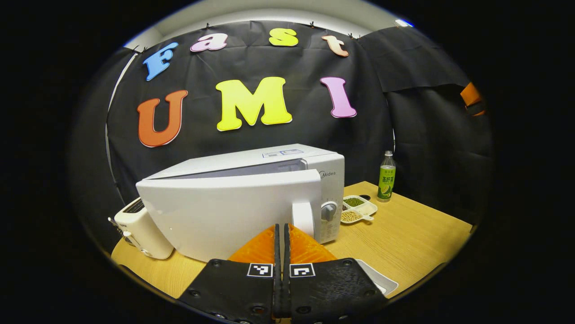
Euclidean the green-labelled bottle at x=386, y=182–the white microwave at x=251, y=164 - 43.0 cm
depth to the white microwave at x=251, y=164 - 22.1 cm
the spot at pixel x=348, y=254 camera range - 23.8 cm
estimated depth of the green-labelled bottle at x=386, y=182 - 39.1 cm
